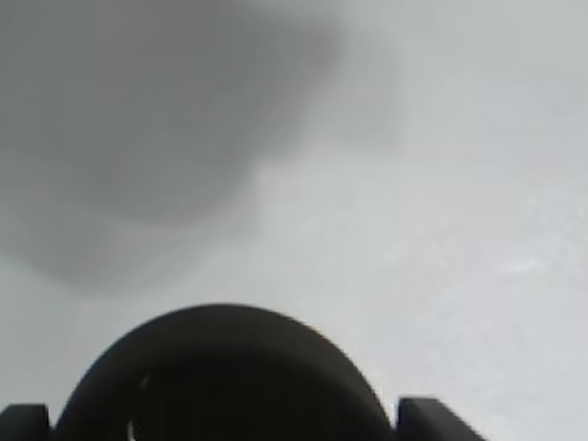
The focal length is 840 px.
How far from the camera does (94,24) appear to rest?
0.182 m

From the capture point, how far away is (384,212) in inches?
7.69

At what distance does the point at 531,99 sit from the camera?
0.191 meters

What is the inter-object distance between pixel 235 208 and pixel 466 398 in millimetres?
72

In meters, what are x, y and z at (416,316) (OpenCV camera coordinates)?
(0.029, 0.023, 0.202)

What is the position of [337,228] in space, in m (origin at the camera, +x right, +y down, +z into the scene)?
(0.010, 0.002, 0.196)

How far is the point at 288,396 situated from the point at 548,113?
0.313 ft

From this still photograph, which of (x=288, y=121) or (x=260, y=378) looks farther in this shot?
(x=288, y=121)

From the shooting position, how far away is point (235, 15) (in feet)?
0.600

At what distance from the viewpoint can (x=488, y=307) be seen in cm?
20.2

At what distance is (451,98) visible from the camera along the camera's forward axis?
190mm

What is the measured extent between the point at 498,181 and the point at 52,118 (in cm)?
10.1

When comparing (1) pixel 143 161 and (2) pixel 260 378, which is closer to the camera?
(2) pixel 260 378

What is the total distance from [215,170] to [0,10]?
0.193 feet

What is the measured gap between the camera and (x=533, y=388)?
20.8 cm

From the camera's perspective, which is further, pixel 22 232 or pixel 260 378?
pixel 22 232

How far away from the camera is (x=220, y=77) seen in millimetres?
186

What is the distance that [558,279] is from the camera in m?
0.201

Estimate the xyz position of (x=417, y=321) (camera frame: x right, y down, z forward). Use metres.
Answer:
(0.029, 0.024, 0.202)

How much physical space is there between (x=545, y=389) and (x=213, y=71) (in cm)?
10.9
